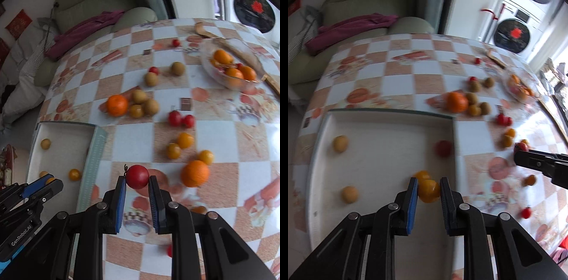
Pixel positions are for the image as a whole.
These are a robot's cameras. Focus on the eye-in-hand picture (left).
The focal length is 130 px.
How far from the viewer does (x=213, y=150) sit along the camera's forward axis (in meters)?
0.166

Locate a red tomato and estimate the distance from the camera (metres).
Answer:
[137,176], 0.113 metres

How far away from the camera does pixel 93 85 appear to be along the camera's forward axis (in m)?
0.282

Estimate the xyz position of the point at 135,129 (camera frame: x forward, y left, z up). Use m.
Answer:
(0.213, 0.008, 0.016)

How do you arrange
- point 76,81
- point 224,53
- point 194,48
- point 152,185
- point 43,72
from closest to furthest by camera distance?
point 152,185 → point 224,53 → point 194,48 → point 76,81 → point 43,72

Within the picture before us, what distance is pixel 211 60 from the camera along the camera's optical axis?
0.183 metres

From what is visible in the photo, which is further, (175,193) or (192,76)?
(192,76)

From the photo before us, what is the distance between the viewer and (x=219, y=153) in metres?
0.162

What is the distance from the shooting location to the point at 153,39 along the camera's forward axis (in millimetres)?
276

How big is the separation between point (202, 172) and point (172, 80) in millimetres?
167

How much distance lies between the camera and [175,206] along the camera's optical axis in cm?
7.2

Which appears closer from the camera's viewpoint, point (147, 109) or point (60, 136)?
point (147, 109)

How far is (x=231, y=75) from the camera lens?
0.510ft

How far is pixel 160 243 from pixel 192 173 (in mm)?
116

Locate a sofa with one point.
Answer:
(91, 11)

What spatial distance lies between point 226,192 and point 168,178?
8.7 cm

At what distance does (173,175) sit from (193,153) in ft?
0.135

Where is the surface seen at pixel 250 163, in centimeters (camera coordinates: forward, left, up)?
(14.1, -16.1, -3.1)

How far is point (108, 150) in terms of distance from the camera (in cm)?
21.8
